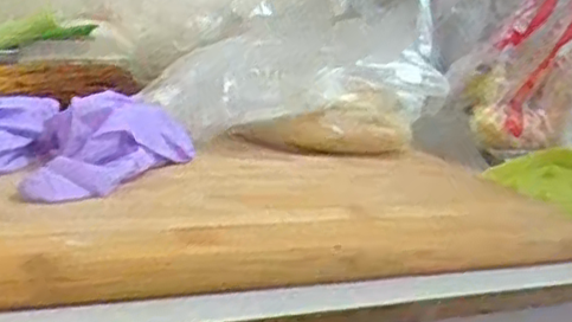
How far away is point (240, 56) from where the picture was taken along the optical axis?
0.52 m

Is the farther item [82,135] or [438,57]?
[438,57]

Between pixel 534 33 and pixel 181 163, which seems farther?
pixel 534 33

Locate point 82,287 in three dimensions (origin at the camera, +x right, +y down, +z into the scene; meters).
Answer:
(-0.080, 0.049, 0.294)

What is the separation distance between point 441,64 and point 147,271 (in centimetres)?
39.3

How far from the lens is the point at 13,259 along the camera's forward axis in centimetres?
28.6

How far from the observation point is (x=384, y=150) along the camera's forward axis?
1.669 feet

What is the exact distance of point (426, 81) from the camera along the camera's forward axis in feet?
1.65

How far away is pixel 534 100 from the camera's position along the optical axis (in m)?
0.59

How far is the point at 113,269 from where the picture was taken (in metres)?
0.30

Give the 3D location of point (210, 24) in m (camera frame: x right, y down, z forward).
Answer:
(-0.072, -0.129, 0.714)

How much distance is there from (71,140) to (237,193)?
93 millimetres

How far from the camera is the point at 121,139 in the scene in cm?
40.4

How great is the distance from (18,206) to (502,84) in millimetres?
378

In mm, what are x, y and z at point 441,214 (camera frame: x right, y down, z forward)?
(79, 28, 388)

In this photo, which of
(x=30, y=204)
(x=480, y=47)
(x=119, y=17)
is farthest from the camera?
(x=119, y=17)

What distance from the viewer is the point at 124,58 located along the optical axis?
738mm

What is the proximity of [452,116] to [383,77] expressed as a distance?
102 millimetres

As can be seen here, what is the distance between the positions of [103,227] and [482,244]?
17.9 centimetres

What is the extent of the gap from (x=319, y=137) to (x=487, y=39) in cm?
18.1

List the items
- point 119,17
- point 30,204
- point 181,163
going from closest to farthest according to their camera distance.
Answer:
1. point 30,204
2. point 181,163
3. point 119,17

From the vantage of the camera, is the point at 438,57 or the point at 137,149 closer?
the point at 137,149

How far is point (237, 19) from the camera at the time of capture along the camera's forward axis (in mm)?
705
